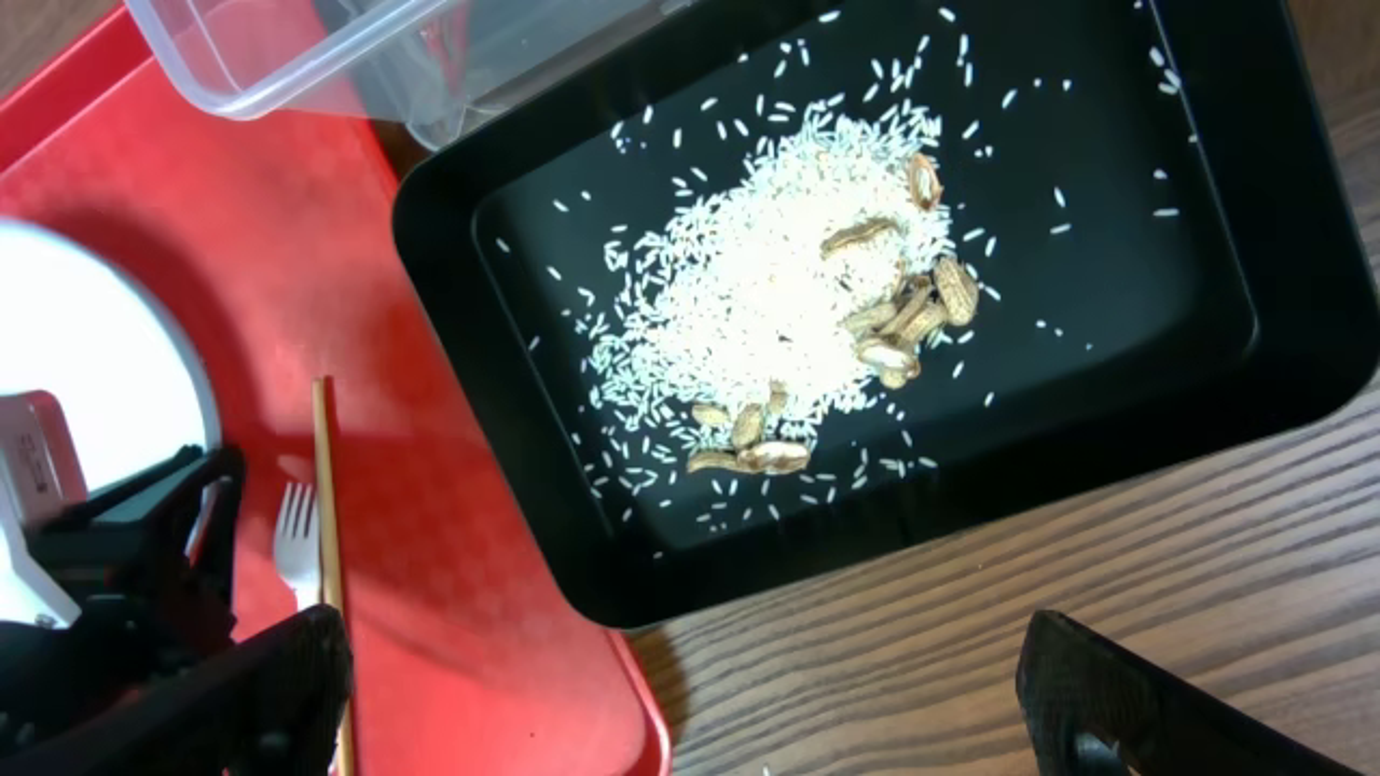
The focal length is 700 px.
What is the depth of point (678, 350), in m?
0.275
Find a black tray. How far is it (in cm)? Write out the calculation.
Position in the image: (1215, 298)
Edges: (459, 381), (1316, 115)
Apparent span = sqrt((1316 - 459)^2 + (381 - 115)^2) = 897 px
True span ≈ 27.2 cm
Distance = focal length * true span / apparent span = 700 * 27.2 / 897 = 21.2 cm
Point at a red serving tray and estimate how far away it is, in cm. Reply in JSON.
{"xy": [227, 208], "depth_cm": 30.7}
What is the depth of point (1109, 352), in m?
0.243
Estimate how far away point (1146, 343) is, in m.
0.240
